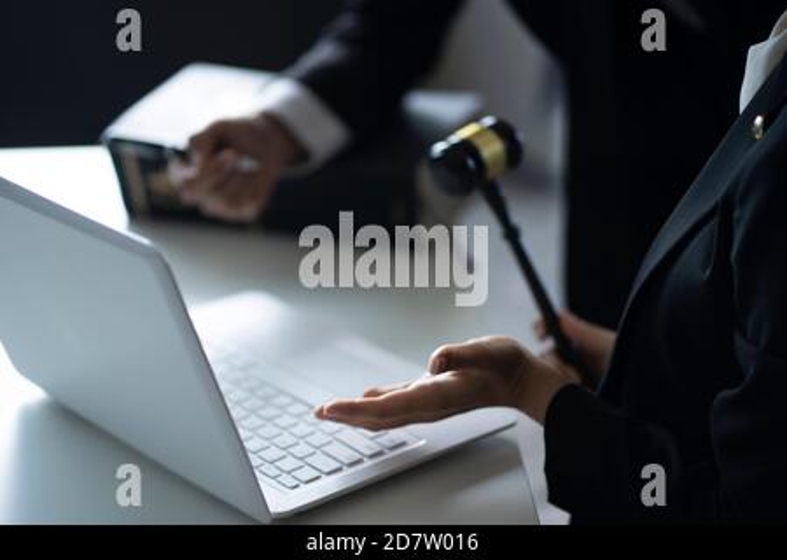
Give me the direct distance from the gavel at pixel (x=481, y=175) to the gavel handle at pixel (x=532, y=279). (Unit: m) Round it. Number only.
0.1

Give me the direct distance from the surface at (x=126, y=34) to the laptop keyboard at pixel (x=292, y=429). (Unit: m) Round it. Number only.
0.4

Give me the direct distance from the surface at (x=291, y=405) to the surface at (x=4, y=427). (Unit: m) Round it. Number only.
0.2

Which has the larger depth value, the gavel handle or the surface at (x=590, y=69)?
surface at (x=590, y=69)

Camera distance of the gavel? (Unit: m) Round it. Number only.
1.4

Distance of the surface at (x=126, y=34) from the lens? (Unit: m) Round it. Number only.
1.5

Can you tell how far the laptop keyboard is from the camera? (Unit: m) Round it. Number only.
1.3

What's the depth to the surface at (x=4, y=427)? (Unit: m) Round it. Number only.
1.3

